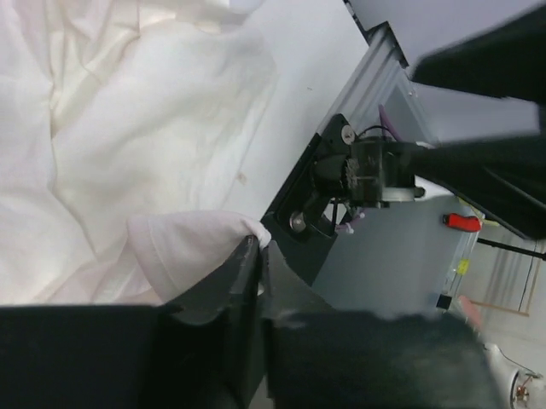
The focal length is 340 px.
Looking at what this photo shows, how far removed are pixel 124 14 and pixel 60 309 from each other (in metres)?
0.33

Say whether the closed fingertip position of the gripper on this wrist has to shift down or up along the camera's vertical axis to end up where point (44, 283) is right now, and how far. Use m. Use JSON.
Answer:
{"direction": "down", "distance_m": 0.042}

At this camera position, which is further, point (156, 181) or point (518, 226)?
point (156, 181)

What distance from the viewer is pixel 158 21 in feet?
0.96

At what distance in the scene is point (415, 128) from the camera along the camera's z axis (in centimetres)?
65.2

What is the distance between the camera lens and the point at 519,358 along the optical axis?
178.0cm

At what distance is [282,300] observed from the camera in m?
0.08

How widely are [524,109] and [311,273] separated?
0.46 meters

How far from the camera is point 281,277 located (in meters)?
0.10

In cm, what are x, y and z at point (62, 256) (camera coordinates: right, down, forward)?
(-16.6, 3.8, 26.5)

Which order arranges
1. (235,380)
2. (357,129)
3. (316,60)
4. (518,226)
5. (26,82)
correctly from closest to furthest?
(235,380) < (518,226) < (26,82) < (316,60) < (357,129)

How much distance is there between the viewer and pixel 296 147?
466 millimetres

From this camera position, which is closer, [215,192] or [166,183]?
[166,183]

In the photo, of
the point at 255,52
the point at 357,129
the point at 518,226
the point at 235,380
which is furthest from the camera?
the point at 357,129

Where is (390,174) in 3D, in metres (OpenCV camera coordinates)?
(0.129, -0.037, 0.362)

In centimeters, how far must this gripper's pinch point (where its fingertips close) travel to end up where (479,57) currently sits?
15.0

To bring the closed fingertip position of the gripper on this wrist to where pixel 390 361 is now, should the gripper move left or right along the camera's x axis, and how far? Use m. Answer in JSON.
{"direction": "right", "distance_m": 0.016}

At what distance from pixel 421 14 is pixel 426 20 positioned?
1.2 cm

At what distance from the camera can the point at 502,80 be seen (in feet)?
0.59

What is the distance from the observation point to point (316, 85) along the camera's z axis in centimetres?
48.5

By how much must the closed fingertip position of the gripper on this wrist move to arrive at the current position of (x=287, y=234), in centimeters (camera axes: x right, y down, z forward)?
(2.8, 1.9, 30.9)

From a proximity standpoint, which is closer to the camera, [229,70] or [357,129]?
[229,70]

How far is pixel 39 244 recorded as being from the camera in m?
0.26

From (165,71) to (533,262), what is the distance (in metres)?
2.29

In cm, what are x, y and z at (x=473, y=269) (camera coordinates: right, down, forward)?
(126.0, 38.1, 206.5)

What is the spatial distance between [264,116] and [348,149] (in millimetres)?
157
